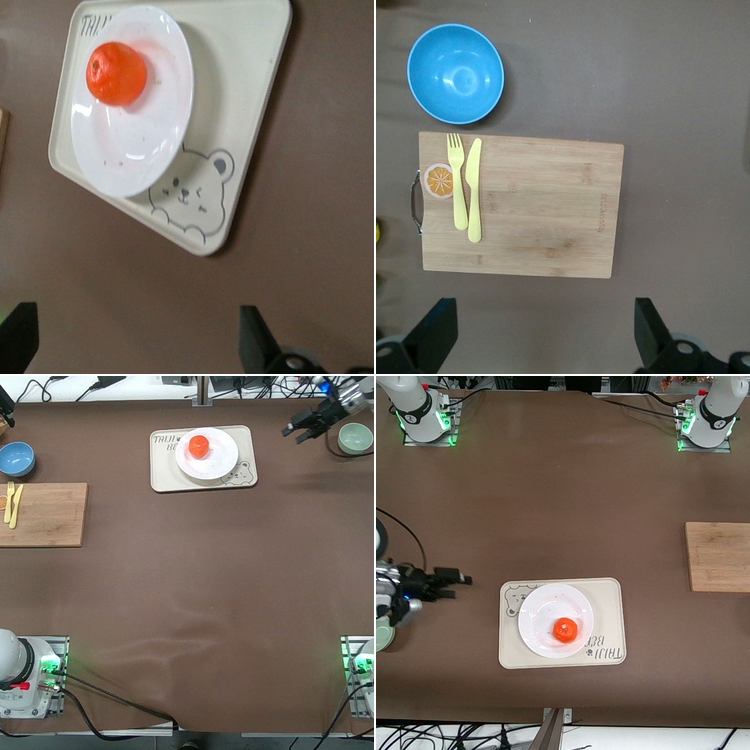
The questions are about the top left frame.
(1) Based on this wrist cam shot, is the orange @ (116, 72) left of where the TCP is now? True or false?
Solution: True
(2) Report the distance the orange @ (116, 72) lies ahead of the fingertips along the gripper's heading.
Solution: 24.6 centimeters
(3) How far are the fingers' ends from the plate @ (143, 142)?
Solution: 29.3 centimeters
